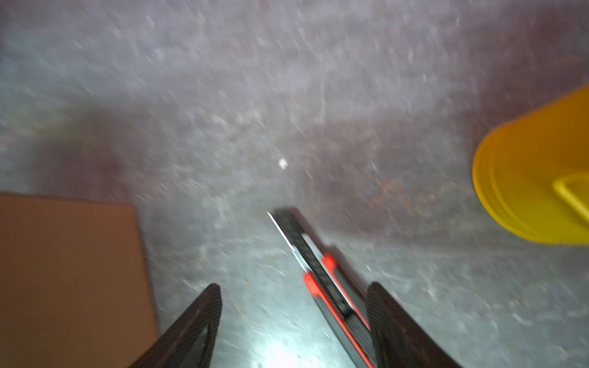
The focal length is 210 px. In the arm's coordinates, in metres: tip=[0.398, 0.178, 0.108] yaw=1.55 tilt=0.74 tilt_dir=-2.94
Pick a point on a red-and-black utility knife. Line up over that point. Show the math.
Red-and-black utility knife: at (321, 287)
Where the gripper would land: (307, 269)
Error right in the image ≈ 0.011 m
Error up in the image ≈ -0.012 m
Image right, in the arm's axes = (cos(yaw), sin(yaw)) = (cos(1.55), sin(1.55)) = (0.021, 1.000)
Image up, in the arm's axes = (-sin(yaw), cos(yaw)) = (-1.000, 0.021)
Move = error right * image right + error up * image up = 0.011 * (0.021, 1.000) + (-0.012) * (-1.000, 0.021) = (0.012, 0.011) m
New position = tip + move = (0.398, 0.178) + (0.012, 0.011) = (0.410, 0.189) m
Distance to move = sqrt(0.012^2 + 0.011^2) = 0.016 m
Lined up before moving (within 0.02 m)? 0.016 < 0.02, so yes
